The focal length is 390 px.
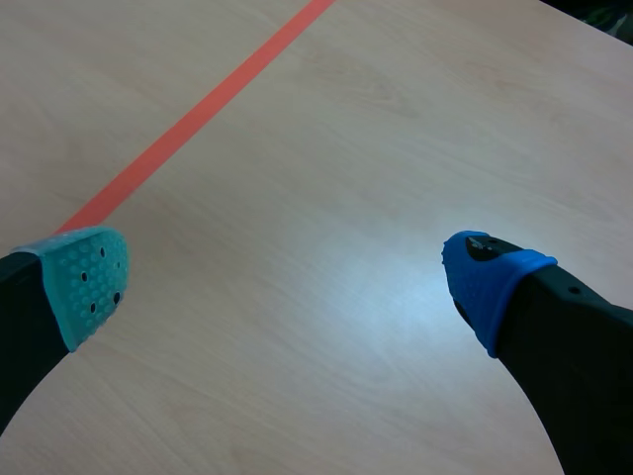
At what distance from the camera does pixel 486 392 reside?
286 mm

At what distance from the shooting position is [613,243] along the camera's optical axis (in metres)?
0.359

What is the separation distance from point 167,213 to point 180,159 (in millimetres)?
51

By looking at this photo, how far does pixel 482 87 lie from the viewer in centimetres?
41.8

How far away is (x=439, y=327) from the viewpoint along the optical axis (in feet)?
0.990

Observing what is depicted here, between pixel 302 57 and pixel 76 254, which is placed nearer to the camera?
pixel 76 254

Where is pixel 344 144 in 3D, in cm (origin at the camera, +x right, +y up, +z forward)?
(2.0, 8.4, 35.9)

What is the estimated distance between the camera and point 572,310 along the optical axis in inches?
2.76

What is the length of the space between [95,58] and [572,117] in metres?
0.492

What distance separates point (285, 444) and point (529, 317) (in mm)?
220

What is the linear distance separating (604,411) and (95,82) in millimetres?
414

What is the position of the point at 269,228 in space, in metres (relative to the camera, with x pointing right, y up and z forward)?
(-0.043, 0.006, 0.314)

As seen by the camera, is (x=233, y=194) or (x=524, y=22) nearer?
(x=233, y=194)

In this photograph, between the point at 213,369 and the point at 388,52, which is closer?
the point at 213,369

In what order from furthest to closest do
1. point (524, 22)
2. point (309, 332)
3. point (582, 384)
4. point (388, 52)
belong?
point (524, 22)
point (388, 52)
point (309, 332)
point (582, 384)

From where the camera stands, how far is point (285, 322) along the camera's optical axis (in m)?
0.286

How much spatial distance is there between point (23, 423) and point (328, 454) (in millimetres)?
192

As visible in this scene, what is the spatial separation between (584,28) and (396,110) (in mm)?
317

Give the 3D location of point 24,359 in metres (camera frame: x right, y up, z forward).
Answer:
(-0.061, -0.025, 0.078)

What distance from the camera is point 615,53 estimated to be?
0.478 metres

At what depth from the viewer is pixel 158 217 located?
30.3 cm

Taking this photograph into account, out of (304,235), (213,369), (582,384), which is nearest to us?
(582,384)

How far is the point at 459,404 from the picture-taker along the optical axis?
0.919ft
